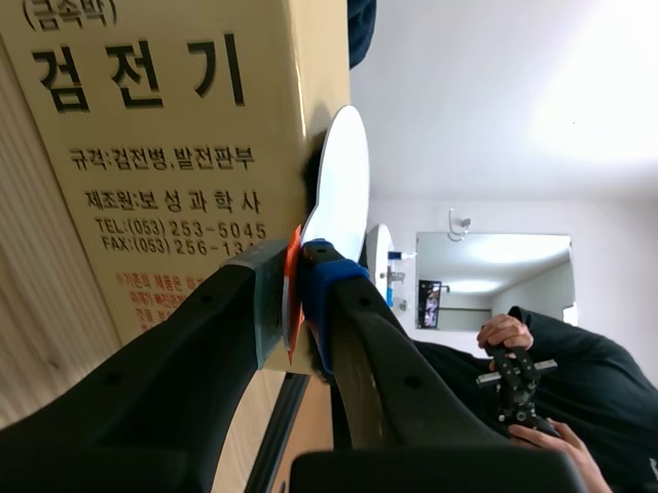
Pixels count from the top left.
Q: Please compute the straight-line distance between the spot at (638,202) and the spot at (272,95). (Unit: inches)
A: 103.4 inches.
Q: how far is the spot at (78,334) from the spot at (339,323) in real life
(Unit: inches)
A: 5.9 inches.
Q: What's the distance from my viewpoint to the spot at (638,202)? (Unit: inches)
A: 84.5 inches.
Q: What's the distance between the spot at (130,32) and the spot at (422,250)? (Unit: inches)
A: 98.0 inches.
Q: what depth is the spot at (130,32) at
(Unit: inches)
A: 4.8 inches.
